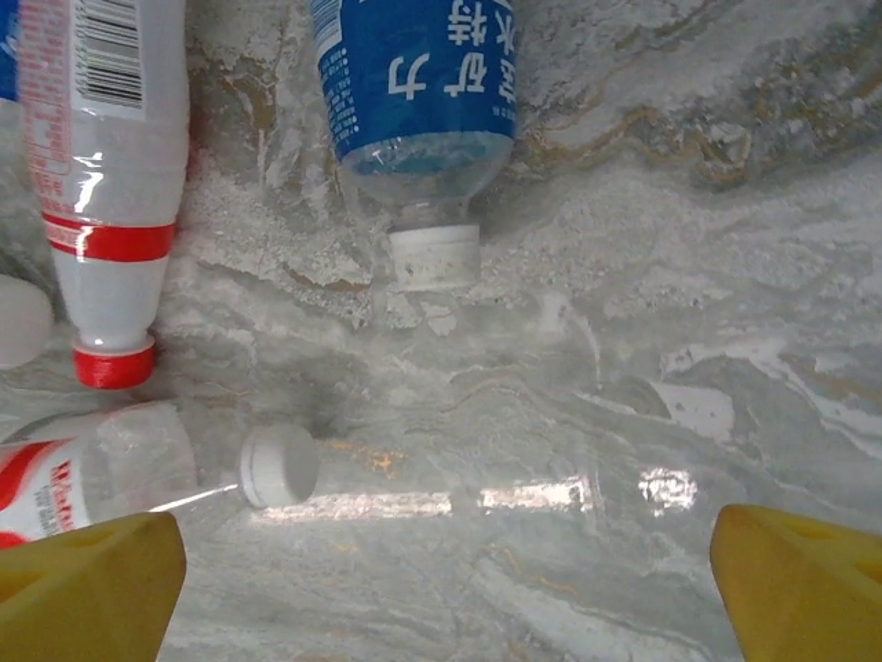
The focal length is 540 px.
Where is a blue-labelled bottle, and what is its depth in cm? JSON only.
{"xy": [418, 75], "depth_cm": 15.3}
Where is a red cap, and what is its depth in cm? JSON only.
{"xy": [105, 371], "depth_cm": 22.5}
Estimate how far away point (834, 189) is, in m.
0.192
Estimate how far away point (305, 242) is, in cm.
23.0
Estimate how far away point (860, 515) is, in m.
0.210
